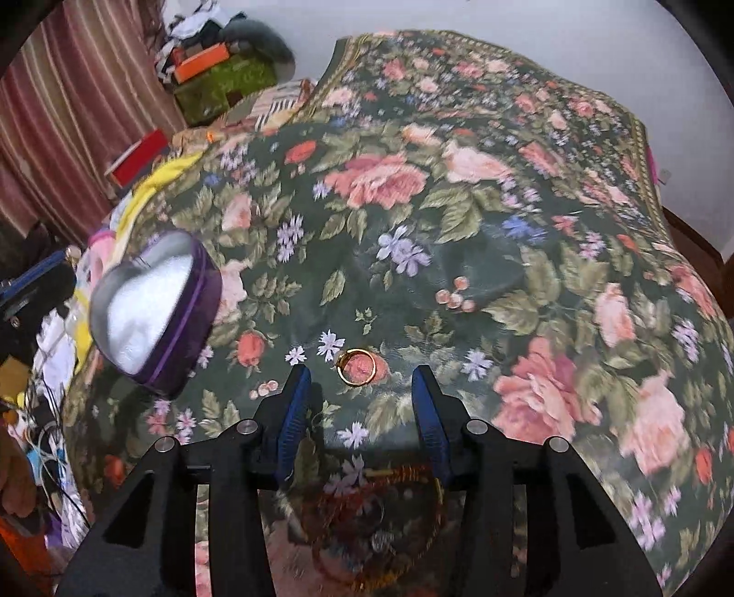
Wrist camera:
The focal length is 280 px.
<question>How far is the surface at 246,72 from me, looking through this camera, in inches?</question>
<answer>40.5 in</answer>
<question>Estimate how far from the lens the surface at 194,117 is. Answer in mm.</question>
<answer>1157 mm</answer>
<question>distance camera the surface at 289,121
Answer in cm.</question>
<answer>40.1 cm</answer>
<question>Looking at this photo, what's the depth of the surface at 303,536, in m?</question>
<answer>0.095 m</answer>
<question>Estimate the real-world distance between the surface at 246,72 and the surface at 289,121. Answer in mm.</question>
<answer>1197 mm</answer>
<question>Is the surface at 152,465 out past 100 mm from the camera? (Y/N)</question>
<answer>N</answer>
